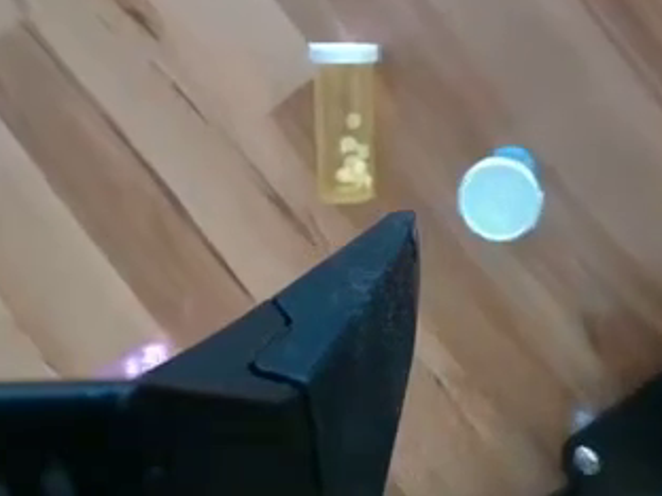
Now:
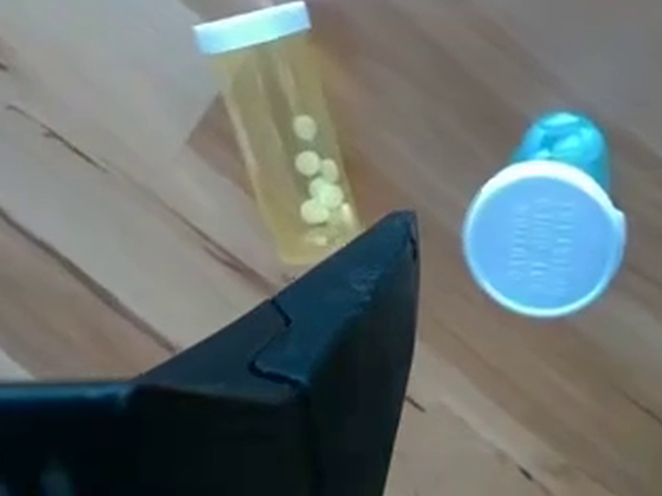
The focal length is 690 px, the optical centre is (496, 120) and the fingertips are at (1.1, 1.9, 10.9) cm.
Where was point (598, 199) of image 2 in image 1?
[532, 183]
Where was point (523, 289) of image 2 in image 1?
[485, 224]
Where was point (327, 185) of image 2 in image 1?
[359, 161]
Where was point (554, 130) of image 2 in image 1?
[511, 152]
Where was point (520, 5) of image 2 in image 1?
[504, 76]
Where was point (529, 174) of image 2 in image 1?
[498, 164]
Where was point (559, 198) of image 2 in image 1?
[512, 179]
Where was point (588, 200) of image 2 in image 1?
[527, 182]
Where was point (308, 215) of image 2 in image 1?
[341, 177]
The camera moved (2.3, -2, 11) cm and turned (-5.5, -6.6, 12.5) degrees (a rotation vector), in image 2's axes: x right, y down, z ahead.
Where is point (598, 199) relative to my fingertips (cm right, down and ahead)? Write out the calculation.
Match in image 1: (532, 183)
Lens distortion: small
Without the rotation = (532, 183) rotated by (5.5, 6.6, -12.5) degrees = (617, 99)
Disparity in y = 99 - 199 = -100 px
Pixels from centre = 99 - 120 = -21 px
Depth = (focal length × move down - pixels from centre × move ahead) / disparity = (690 × (-2) - (-21) × 11) / (-100) = (-1380 - (-231)) / (-100) = -1149 / (-100) = 11.5 cm
Right of the camera = (x - centre x) × depth / focal length = (598 - 496) × 11.5 / 690 = 1.7 cm
Down from the camera = (y - centre y) × depth / focal length = (199 - 120) × 11.5 / 690 = 1.3 cm
Offset = (right, down, depth) - fingertips = (1.7, 1.3, 11.5) - (1.1, 1.9, 10.9) = (0.6, -0.6, 0.6) cm
Would the fingertips close on that exact spot? maybe
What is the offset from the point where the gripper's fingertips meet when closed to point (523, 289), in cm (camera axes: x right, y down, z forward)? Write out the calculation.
Match in image 1: (485, 224)
Lens distortion: small
Without the rotation = (485, 224) rotated by (5.5, 6.6, -12.5) degrees = (579, 149)
Disparity in y = 149 - 289 = -140 px
Pixels from centre = 149 - 120 = 29 px
Depth = (focal length × move down - pixels from centre × move ahead) / disparity = (690 × (-2) - 29 × 11) / (-140) = (-1380 - 319) / (-140) = -1699 / (-140) = 12.1 cm
Right of the camera = (x - centre x) × depth / focal length = (523 - 496) × 12.1 / 690 = 0.5 cm
Down from the camera = (y - centre y) × depth / focal length = (289 - 120) × 12.1 / 690 = 3.0 cm
Offset = (right, down, depth) - fingertips = (0.5, 3.0, 12.1) - (1.1, 1.9, 10.9) = (-0.6, 1.1, 1.2) cm
Would the fingertips close on that exact spot? maybe
